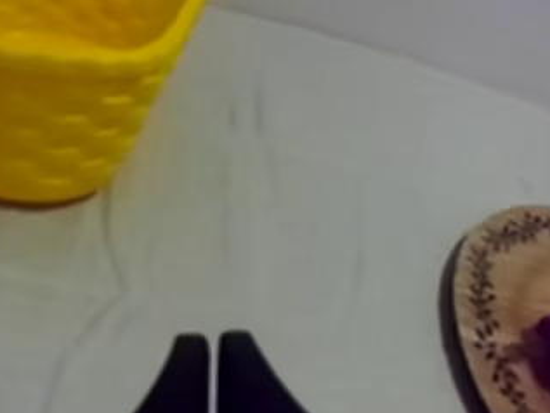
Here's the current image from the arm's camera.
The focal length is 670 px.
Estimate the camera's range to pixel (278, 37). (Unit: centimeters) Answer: approximately 65.0 cm
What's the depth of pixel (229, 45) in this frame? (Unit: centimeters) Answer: approximately 60.8 cm
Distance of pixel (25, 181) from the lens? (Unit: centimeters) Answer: approximately 36.7 cm
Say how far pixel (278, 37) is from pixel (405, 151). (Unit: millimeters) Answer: approximately 183 mm
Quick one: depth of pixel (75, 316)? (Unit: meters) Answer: approximately 0.342 m
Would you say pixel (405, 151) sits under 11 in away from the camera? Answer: nope
